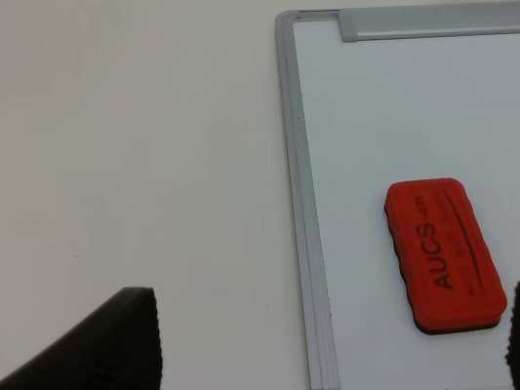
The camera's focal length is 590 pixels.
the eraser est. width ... 0.06 metres
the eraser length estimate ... 0.11 metres
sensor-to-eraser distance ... 0.40 metres
